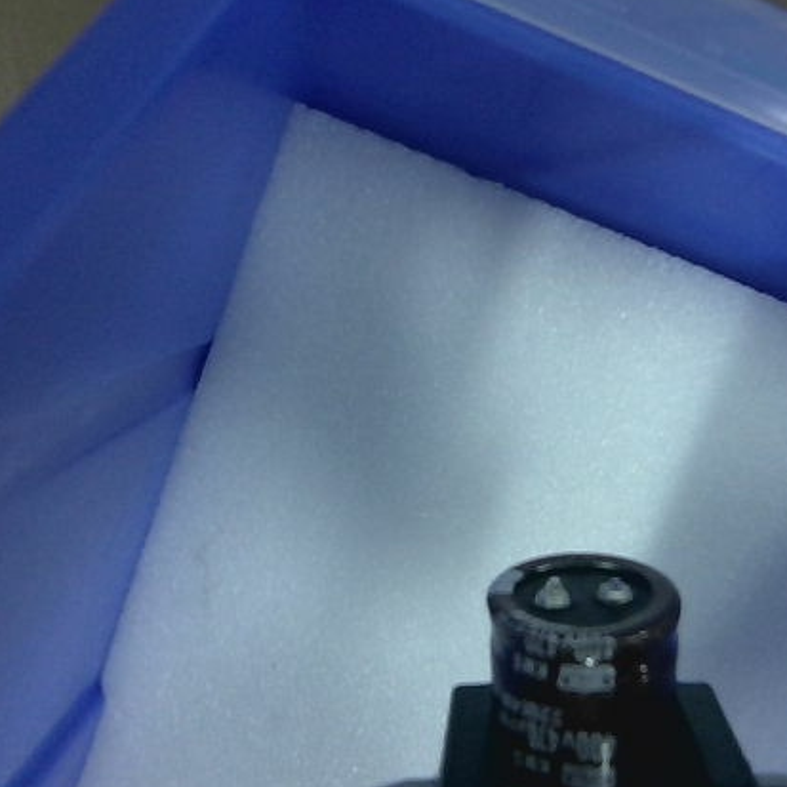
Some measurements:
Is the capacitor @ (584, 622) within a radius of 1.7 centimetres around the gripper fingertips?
no
